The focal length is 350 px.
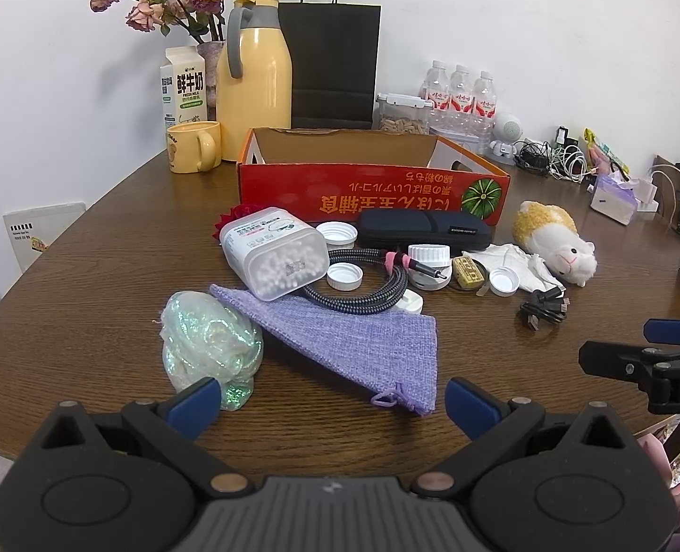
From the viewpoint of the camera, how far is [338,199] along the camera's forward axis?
0.379m

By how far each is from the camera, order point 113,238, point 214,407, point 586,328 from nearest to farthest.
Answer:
point 214,407, point 586,328, point 113,238

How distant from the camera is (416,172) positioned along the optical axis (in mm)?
373

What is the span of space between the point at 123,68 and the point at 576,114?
1244mm

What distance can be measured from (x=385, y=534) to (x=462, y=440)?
0.159 meters

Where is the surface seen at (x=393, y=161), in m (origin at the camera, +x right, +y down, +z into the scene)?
(0.094, -0.202, 0.594)

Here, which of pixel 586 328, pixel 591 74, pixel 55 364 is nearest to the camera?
pixel 55 364

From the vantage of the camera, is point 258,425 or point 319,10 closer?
point 258,425

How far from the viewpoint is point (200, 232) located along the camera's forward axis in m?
0.367

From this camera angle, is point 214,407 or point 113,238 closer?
point 214,407

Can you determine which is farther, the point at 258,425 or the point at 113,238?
the point at 113,238

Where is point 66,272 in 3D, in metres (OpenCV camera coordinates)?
(-0.287, -0.008, 0.290)

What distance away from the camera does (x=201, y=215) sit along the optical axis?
403 millimetres

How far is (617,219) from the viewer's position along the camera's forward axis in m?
0.559

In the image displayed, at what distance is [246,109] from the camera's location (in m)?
0.540

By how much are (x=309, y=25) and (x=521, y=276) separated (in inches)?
24.72

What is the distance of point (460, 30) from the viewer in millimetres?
673

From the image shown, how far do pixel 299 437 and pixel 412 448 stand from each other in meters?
0.063

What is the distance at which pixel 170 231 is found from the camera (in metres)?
0.365

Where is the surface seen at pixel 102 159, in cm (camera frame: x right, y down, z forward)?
(-65.6, -33.5, 78.1)

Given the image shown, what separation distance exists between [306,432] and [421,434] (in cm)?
6.5

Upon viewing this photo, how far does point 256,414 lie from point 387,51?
82.0cm

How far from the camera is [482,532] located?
0.140 feet
